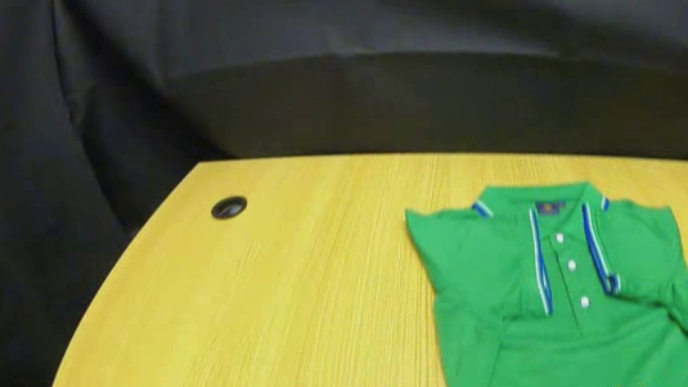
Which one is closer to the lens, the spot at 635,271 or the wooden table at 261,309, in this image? spot at 635,271
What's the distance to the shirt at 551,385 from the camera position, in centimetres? 24.3
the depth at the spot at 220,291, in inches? 16.7
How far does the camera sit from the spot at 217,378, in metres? 0.324
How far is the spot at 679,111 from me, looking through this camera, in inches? 18.0
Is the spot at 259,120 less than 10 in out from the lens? no
